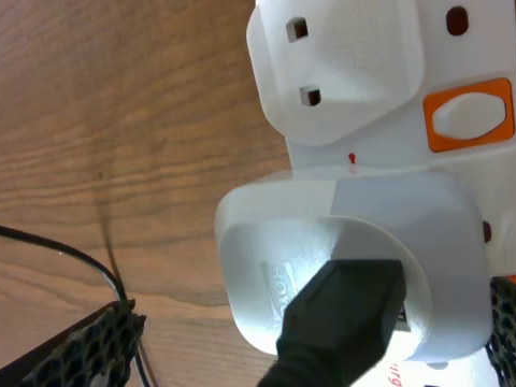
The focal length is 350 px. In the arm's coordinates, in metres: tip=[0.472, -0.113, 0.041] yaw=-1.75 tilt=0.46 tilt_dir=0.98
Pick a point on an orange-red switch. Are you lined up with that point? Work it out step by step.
Orange-red switch: at (470, 114)
Spot straight below the gripper: (293, 319)
Offset right in the picture ≈ 0.037 m
Offset up in the picture ≈ 0.055 m
Picture right, in the arm's axes = (cos(yaw), sin(yaw)) = (cos(-1.75), sin(-1.75)) = (-0.178, -0.984)
Picture up, in the arm's axes = (-sin(yaw), cos(yaw)) = (0.984, -0.178)
Move = offset right * picture right + offset up * picture up = 0.037 * (-0.178, -0.984) + 0.055 * (0.984, -0.178) = (0.048, -0.046) m
New position = tip + move = (0.472, -0.113) + (0.048, -0.046) = (0.520, -0.159) m
Length of the move = sqrt(0.048^2 + (-0.046)^2) = 0.066 m
Lined up (within 0.02 m)? 0.066 >= 0.02, so no
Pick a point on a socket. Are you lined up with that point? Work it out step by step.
Socket: at (385, 65)
Spot straight below the gripper: (293, 319)
Offset right in the picture ≈ 0.016 m
Offset up in the picture ≈ 0.067 m
Picture right, in the arm's axes = (cos(yaw), sin(yaw)) = (cos(-1.75), sin(-1.75)) = (-0.178, -0.984)
Picture up, in the arm's axes = (-sin(yaw), cos(yaw)) = (0.984, -0.178)
Move = offset right * picture right + offset up * picture up = 0.016 * (-0.178, -0.984) + 0.067 * (0.984, -0.178) = (0.063, -0.028) m
New position = tip + move = (0.472, -0.113) + (0.063, -0.028) = (0.535, -0.141) m
Length of the move = sqrt(0.063^2 + (-0.028)^2) = 0.069 m
Lined up (within 0.02 m)? 0.069 >= 0.02, so no
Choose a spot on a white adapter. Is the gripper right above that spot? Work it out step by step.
White adapter: at (309, 242)
Spot straight below the gripper: (293, 319)
Offset right in the picture ≈ 0.007 m
Offset up in the picture ≈ 0.028 m
Picture right, in the arm's axes = (cos(yaw), sin(yaw)) = (cos(-1.75), sin(-1.75)) = (-0.178, -0.984)
Picture up, in the arm's axes = (-sin(yaw), cos(yaw)) = (0.984, -0.178)
Move = offset right * picture right + offset up * picture up = 0.007 * (-0.178, -0.984) + 0.028 * (0.984, -0.178) = (0.026, -0.012) m
New position = tip + move = (0.472, -0.113) + (0.026, -0.012) = (0.498, -0.125) m
Length of the move = sqrt(0.026^2 + (-0.012)^2) = 0.029 m
Lined up (within 0.02 m)? 0.029 >= 0.02, so no
